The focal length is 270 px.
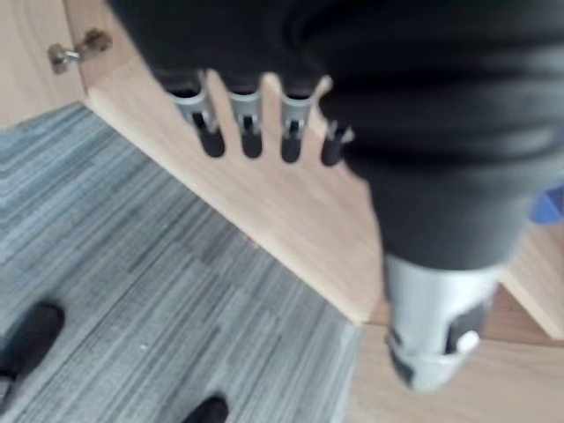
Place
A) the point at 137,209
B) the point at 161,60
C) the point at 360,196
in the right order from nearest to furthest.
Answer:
the point at 161,60
the point at 137,209
the point at 360,196

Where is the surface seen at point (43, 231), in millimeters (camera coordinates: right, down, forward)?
(-435, 27, 476)

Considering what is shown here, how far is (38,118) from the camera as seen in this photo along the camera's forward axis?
509mm

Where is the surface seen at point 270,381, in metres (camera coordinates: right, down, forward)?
(-0.041, 0.373, 0.605)

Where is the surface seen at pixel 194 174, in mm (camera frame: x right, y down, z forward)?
(-201, -89, 572)

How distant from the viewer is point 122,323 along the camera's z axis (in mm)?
500

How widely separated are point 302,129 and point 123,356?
0.560 m

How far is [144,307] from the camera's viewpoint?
523 millimetres

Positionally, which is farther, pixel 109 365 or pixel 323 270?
pixel 323 270

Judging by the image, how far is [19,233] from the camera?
460 millimetres

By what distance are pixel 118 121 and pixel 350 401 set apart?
2.599 feet

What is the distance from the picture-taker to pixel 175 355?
529mm

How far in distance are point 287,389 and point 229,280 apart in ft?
0.946

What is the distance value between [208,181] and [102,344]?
35.9 cm

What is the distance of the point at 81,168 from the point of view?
0.526 meters

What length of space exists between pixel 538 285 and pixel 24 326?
2.505ft

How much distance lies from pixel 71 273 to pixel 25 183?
7.12 inches

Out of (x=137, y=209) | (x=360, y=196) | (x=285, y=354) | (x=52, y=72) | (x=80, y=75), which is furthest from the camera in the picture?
(x=360, y=196)

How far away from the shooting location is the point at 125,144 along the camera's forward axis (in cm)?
57.5

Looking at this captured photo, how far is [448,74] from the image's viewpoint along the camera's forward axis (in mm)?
32

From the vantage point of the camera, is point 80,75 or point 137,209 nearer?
point 80,75

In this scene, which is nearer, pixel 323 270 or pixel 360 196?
pixel 323 270

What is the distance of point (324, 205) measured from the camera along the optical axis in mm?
715
